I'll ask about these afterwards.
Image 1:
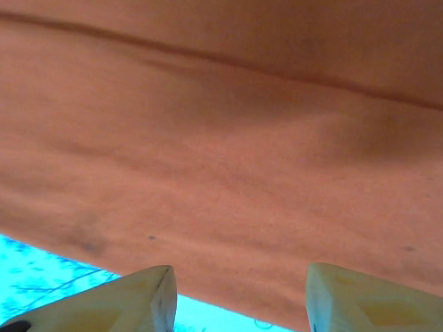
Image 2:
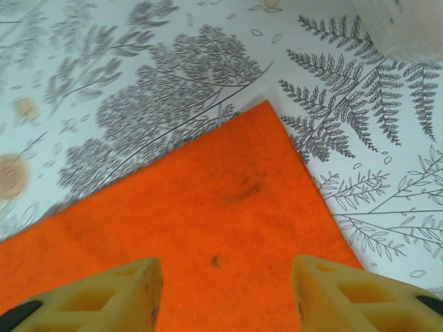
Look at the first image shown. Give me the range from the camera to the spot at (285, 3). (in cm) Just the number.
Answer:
10.3
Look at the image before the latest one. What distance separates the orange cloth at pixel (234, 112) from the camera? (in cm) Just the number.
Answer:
12.2
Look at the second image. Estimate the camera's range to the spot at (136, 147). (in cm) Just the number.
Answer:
17.4
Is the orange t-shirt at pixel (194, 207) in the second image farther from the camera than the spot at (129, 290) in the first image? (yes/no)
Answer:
yes
